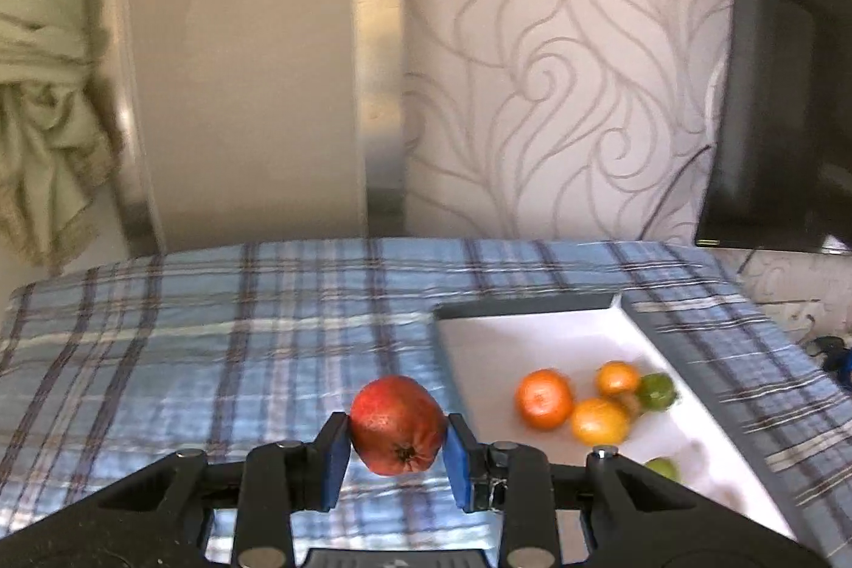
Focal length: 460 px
Suppose the green fruit at [657, 391] and the small red fruit at [397, 420] were aligned directly in front of the lens, one behind the other. Which would be hidden, the small red fruit at [397, 420] or the green fruit at [657, 391]?
Options: the small red fruit | the green fruit
-> the green fruit
Which direction should a lid resting on the green fruit at [657, 391] be shifted in the image to cover the small red fruit at [397, 420] instead, left or right?
Options: right | left
-> left
A shout from the camera bounces off each object. Which of the green fruit at [657, 391] or the small red fruit at [397, 420] sends its echo back quicker?
Options: the green fruit | the small red fruit
-> the small red fruit
Which side edge of the image, right or left, would the blue plaid cloth at [224, 352] reach if pushed sideways along the longest route out?
Options: right | left
-> right
